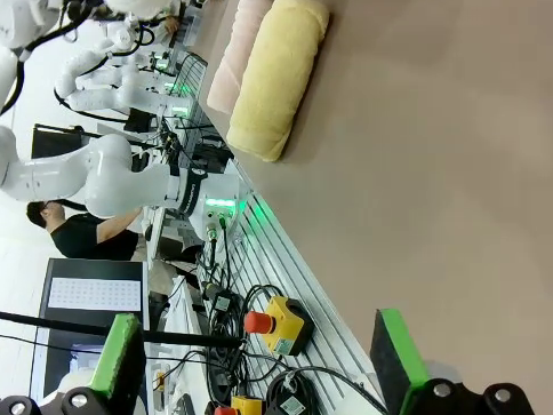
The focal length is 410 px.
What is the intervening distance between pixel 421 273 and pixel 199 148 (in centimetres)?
204.7

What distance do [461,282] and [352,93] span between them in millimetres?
245

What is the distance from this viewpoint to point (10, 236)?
3873mm

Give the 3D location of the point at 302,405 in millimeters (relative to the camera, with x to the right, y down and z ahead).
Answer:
(42, 309, 597)

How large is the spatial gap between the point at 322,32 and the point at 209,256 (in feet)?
2.764

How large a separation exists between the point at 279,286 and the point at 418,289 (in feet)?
1.761

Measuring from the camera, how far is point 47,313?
1.134m

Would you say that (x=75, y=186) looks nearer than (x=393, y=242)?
No

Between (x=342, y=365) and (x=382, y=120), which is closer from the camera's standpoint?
(x=382, y=120)

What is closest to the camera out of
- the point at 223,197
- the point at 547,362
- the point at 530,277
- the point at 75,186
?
the point at 547,362

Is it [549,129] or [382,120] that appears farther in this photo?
[382,120]

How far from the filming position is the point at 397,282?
1.033ft

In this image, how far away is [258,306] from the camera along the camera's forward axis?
86.5cm

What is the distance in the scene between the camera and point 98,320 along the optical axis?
1.185 metres

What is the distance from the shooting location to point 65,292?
122.5 cm

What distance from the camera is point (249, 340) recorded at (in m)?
0.882

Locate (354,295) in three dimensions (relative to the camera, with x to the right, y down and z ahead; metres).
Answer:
(0.070, 0.078, 0.360)

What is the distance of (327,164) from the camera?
1.467 feet

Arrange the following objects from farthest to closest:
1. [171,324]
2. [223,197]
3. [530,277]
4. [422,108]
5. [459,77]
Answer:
[171,324], [223,197], [422,108], [459,77], [530,277]

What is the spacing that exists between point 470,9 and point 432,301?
9.11 inches

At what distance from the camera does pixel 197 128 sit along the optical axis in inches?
82.31

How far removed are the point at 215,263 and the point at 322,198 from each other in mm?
753

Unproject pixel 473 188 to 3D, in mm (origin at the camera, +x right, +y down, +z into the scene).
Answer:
(136, -14, 264)
